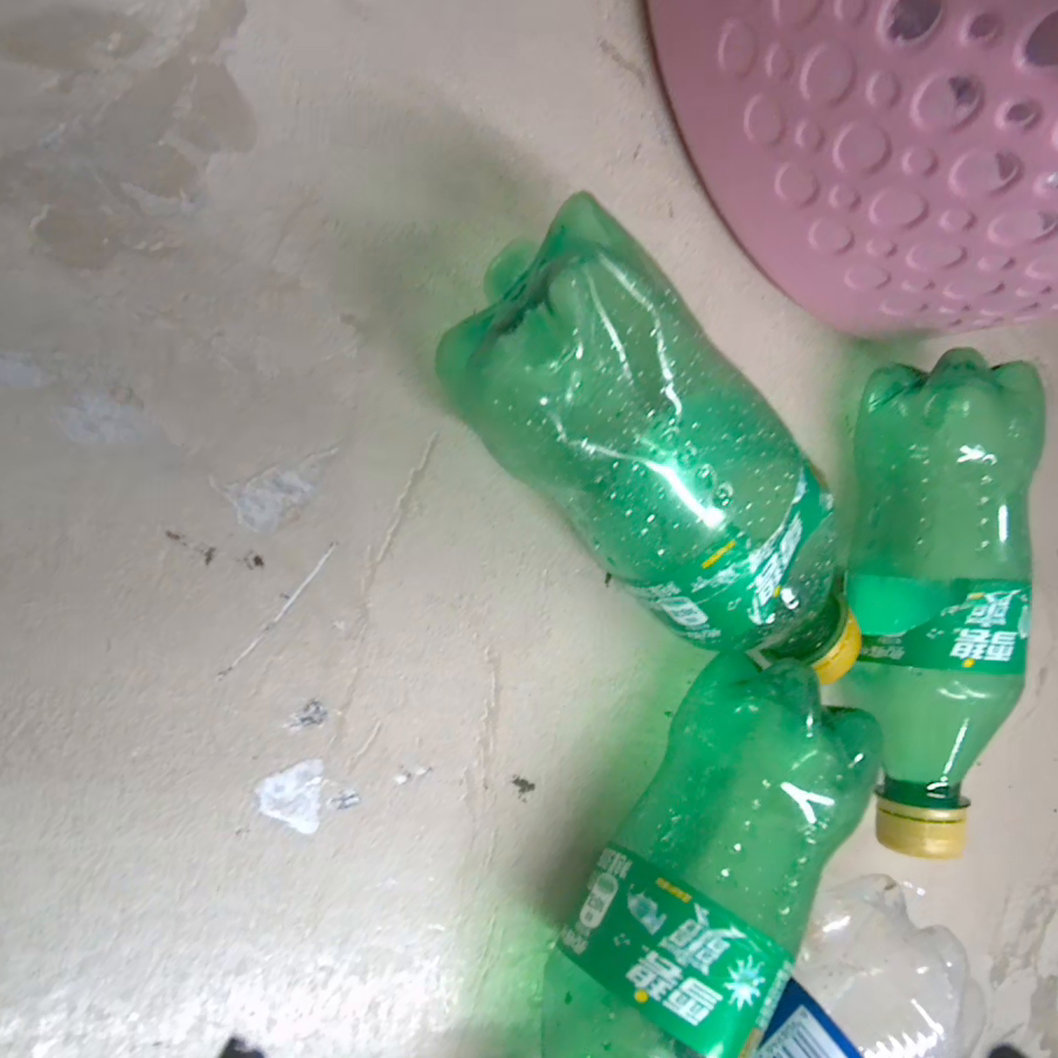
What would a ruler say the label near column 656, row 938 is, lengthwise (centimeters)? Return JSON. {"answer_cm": 5.6}
